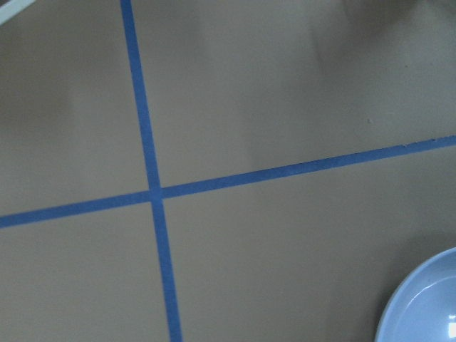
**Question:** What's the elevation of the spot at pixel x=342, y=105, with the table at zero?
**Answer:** ~0 mm

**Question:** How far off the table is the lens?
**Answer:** ~274 mm

